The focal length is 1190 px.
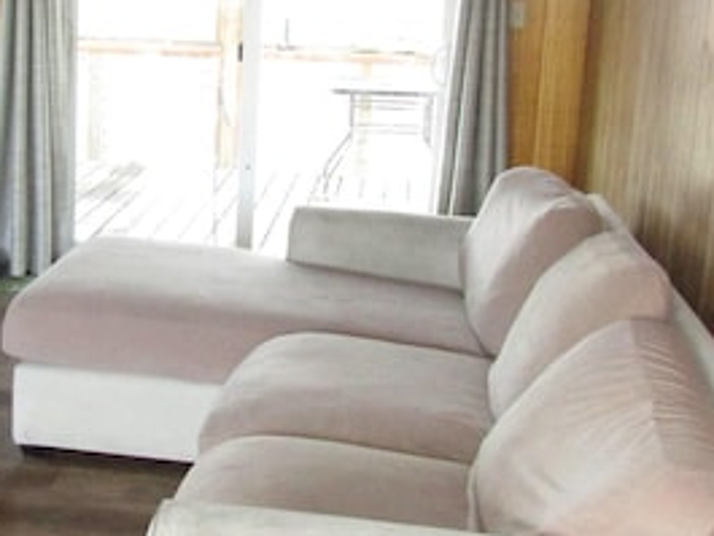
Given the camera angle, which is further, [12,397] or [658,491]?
[12,397]

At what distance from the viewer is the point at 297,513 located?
189 centimetres

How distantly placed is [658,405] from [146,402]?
1786 mm

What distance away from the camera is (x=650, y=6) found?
3819mm

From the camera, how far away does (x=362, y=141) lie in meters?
5.89

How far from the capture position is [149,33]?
5762mm

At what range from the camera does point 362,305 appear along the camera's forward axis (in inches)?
135

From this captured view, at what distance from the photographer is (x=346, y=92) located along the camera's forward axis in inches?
223

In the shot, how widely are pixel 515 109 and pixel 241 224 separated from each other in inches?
52.0

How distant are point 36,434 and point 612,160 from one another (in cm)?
222

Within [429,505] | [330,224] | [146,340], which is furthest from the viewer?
[330,224]

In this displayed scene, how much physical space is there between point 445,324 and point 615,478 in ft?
5.12

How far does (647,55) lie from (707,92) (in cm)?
82

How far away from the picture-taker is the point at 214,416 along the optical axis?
2.61 meters

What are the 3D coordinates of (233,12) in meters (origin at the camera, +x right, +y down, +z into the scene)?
(-0.58, -1.21, 5.50)

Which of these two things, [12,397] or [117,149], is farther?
[117,149]

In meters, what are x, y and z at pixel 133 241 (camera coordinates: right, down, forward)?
(-0.74, -0.09, 3.87)

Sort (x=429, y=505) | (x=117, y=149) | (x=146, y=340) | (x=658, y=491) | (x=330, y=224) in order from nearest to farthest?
1. (x=658, y=491)
2. (x=429, y=505)
3. (x=146, y=340)
4. (x=330, y=224)
5. (x=117, y=149)

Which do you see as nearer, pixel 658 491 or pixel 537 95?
pixel 658 491

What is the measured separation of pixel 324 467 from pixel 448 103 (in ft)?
9.79

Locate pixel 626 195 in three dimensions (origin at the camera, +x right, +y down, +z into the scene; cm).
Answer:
(88, -25, 402)

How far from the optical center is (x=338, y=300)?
3.45m

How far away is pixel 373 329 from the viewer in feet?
10.7
